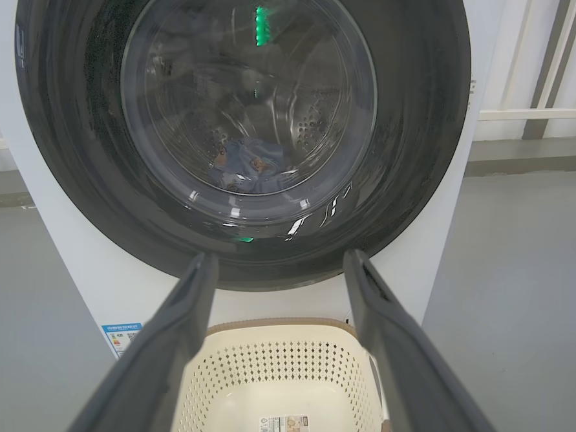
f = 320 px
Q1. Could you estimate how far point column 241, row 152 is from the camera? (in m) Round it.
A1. 0.39 m

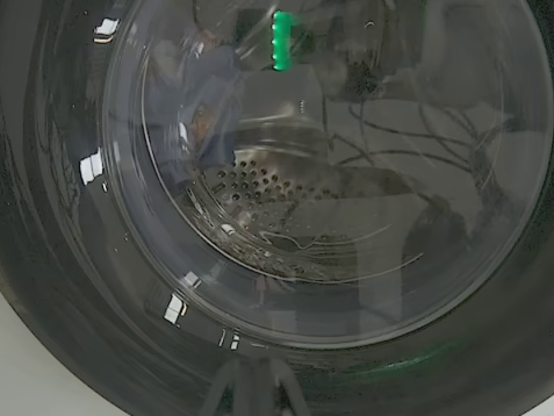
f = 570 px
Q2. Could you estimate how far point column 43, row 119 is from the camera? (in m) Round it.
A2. 0.34 m

